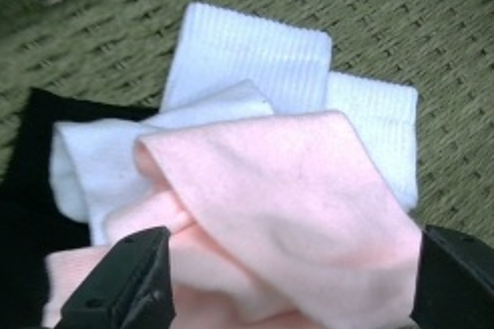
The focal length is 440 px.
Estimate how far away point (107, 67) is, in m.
0.192
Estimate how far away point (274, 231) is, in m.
0.116
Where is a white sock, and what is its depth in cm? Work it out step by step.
Pixel: (235, 47)
Endpoints: (174, 54), (325, 88)
Size in pixels = √((325 − 174)² + (88 − 54)²) = 155 px
Physical size ≈ 6.8 cm
Depth = focal length × physical size / size in pixels = 440 × 6.8 / 155 = 19.3 cm
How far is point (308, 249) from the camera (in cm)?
11.7
